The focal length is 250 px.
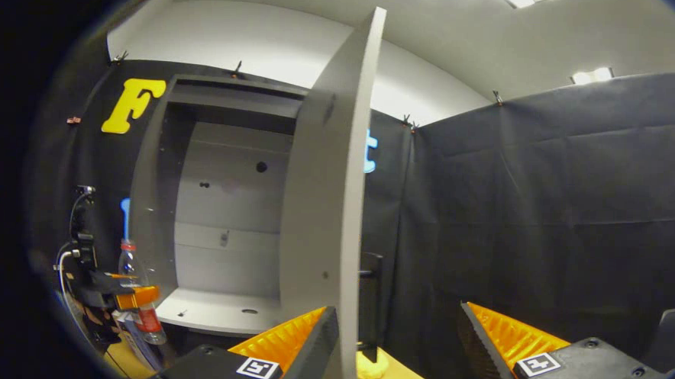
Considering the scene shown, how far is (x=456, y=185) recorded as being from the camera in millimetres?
1111

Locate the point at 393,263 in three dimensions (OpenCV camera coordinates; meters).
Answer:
(0.306, 0.480, 1.302)

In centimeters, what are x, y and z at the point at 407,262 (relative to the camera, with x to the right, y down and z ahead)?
(37.5, 46.5, 125.8)

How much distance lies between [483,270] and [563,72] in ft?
8.340

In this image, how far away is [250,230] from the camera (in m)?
0.791

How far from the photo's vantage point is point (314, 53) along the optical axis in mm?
1399

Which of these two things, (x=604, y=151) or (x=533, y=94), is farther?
(x=533, y=94)

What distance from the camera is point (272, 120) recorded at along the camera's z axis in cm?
64.5

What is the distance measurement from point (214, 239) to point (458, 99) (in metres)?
2.499

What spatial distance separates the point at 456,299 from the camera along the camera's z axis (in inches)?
36.30

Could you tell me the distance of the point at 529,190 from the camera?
0.753 meters

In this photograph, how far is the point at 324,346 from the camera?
11.3 centimetres

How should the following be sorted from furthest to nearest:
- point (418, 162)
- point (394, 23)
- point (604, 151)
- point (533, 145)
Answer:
point (394, 23) > point (418, 162) > point (533, 145) > point (604, 151)

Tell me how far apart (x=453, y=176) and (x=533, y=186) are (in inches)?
17.50

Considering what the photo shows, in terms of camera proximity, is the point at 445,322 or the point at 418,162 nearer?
the point at 445,322

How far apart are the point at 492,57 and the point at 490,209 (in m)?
2.060

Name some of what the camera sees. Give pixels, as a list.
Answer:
- door [330,236]

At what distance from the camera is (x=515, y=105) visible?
0.868m
